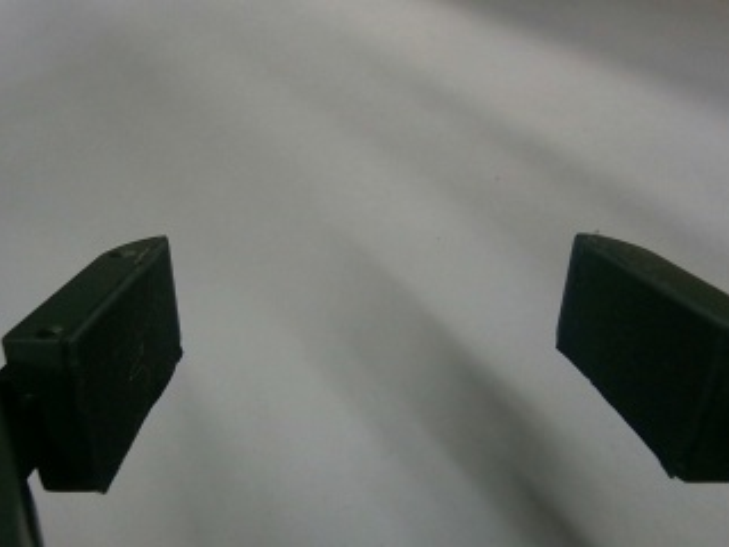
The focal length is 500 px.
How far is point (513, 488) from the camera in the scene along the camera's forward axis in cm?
12.6

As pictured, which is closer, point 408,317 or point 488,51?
point 408,317

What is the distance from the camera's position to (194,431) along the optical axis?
15.0 cm

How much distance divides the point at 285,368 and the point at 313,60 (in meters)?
0.152

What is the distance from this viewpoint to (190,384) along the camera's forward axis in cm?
15.9

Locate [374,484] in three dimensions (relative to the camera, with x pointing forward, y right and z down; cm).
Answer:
(13.2, 0.3, 5.6)

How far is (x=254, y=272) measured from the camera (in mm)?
176

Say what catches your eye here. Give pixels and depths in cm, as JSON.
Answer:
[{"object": "counter", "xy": [365, 172], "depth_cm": 19.1}]

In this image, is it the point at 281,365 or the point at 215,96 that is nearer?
the point at 281,365

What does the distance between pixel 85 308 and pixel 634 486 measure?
12.7 cm

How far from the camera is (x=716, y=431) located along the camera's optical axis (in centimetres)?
7.2

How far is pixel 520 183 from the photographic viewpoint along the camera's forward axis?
0.570 ft

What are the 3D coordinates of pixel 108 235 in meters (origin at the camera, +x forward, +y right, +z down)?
(0.201, -0.108, -0.016)

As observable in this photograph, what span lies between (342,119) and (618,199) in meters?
0.109

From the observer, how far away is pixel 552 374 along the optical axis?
0.454 feet

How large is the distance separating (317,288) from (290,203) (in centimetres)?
4.1

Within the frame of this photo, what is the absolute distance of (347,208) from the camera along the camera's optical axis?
0.183 metres
